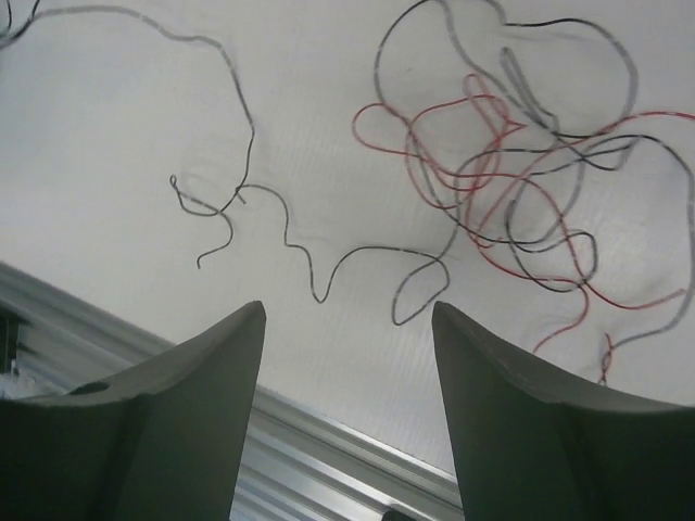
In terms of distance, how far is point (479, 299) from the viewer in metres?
0.296

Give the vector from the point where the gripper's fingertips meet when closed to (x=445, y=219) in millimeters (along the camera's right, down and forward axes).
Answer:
(66, -44, 145)

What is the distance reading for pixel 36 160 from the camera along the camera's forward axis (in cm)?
39.0

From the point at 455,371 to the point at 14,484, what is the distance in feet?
0.327

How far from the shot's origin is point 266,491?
369 mm

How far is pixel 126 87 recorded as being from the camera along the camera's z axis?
0.349 meters

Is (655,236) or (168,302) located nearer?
(655,236)

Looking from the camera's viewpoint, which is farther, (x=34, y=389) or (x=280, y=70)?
(x=34, y=389)

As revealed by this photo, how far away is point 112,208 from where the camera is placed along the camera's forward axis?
37.2 centimetres

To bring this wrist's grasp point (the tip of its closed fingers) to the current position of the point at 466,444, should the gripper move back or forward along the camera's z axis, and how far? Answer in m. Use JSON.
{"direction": "back", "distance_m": 0.040}

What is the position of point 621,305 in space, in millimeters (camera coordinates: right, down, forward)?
(173, 31, 273)

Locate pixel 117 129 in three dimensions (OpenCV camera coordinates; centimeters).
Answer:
(-19.7, -10.8, 35.8)

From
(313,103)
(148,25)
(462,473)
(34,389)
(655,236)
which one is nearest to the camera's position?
(462,473)

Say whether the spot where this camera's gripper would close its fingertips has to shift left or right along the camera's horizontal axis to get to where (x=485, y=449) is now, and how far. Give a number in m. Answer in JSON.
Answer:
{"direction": "right", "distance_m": 0.031}

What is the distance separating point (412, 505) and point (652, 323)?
21.5cm

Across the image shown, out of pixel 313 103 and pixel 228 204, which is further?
pixel 228 204

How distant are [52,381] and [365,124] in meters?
0.411

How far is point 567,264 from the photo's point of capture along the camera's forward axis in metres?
0.278

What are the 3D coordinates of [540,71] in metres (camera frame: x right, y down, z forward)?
(0.118, -0.117, 0.268)

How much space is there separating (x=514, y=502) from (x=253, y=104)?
1.011 feet

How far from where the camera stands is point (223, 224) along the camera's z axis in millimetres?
341

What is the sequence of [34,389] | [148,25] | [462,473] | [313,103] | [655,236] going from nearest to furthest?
1. [462,473]
2. [655,236]
3. [313,103]
4. [148,25]
5. [34,389]

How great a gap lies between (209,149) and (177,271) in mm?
107

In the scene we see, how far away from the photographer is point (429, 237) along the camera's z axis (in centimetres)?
29.8

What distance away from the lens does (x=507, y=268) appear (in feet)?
0.944

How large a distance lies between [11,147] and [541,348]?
489 mm

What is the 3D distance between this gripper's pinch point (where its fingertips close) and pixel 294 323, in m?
0.194
